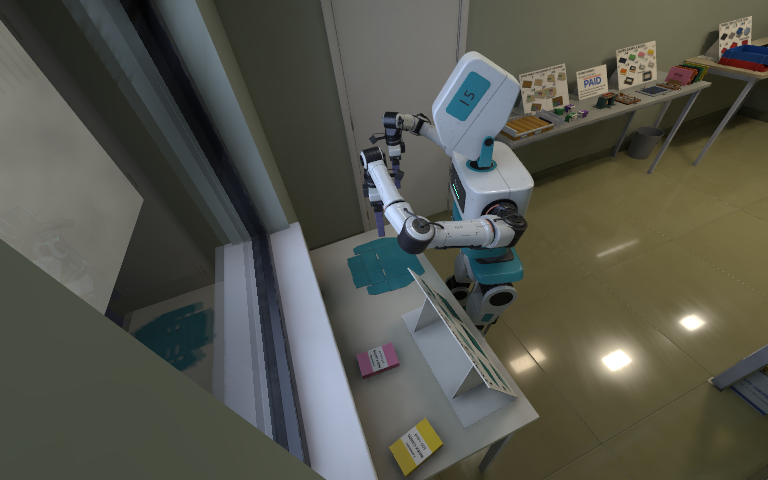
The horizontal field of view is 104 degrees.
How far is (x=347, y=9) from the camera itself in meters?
1.633

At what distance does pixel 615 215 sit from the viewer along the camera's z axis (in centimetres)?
265.1

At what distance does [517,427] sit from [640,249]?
88.42 inches

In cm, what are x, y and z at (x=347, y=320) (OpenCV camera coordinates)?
(-14.2, 31.3, 117.6)

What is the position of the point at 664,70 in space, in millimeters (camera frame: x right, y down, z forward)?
(2633, -1591, 2837)

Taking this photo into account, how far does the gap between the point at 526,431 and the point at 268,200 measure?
1.700m

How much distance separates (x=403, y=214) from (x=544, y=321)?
1.679 metres

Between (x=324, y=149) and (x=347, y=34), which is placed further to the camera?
(x=324, y=149)

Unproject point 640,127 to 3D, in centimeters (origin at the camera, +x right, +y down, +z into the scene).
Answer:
(270.0, -118.4, 318.2)

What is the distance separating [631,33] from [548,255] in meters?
1.911

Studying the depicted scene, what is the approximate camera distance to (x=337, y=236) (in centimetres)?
260.6

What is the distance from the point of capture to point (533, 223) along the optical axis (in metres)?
2.678

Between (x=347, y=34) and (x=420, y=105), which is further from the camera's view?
(x=420, y=105)

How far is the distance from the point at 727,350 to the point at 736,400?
310mm

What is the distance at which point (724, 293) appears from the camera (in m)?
2.022

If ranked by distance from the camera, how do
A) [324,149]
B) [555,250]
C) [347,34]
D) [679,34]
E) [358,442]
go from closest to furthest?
[358,442] < [347,34] < [324,149] < [555,250] < [679,34]

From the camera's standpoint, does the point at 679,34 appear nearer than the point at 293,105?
No

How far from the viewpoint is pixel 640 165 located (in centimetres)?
314.1

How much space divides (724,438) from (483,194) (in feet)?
6.016

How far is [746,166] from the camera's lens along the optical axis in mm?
2961

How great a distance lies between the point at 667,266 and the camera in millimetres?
2219

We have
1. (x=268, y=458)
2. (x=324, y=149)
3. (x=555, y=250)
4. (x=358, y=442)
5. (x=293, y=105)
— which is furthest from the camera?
(x=555, y=250)

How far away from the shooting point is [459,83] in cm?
83.2
